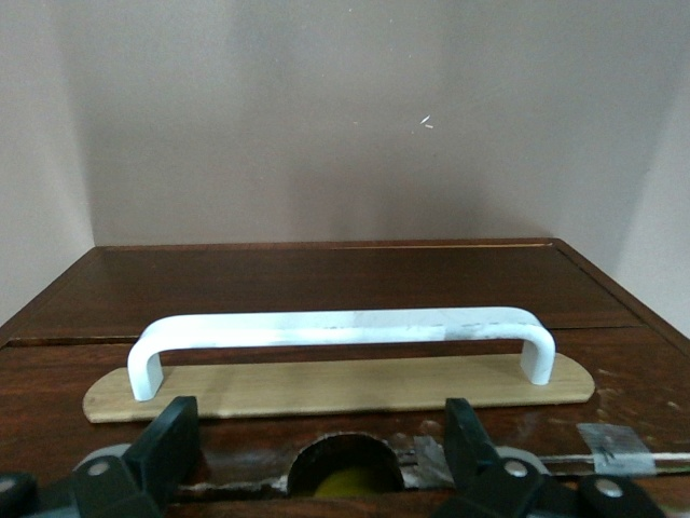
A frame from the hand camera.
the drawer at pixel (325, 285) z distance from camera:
9.9 inches
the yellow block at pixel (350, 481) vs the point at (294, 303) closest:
The yellow block at pixel (350, 481)
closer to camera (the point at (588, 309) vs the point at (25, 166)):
The point at (588, 309)
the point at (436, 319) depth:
6.1 inches
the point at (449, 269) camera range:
10.8 inches
